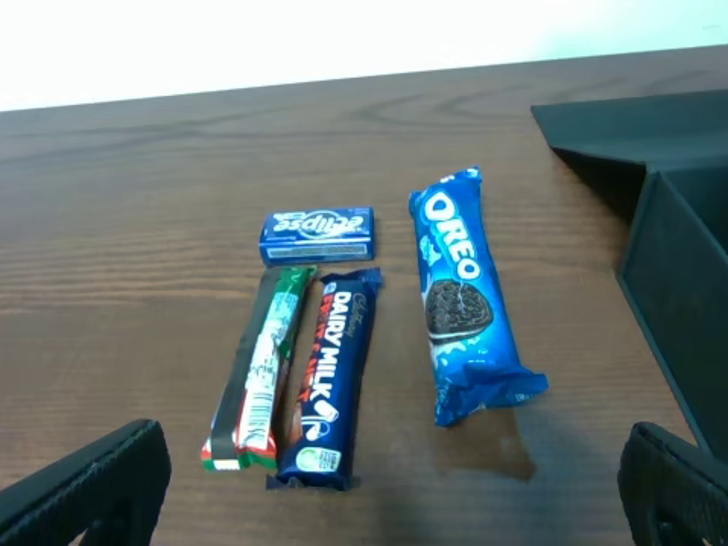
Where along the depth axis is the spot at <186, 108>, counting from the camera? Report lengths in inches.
approximately 22.4 inches
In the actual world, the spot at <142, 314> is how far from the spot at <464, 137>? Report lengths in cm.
approximately 30.8 centimeters
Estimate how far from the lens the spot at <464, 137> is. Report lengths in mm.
approximately 453 millimeters
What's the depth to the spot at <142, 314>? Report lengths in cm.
approximately 33.5 centimeters
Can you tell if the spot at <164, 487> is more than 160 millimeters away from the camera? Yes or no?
no
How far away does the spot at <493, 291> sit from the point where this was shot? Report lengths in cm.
approximately 25.5 centimeters
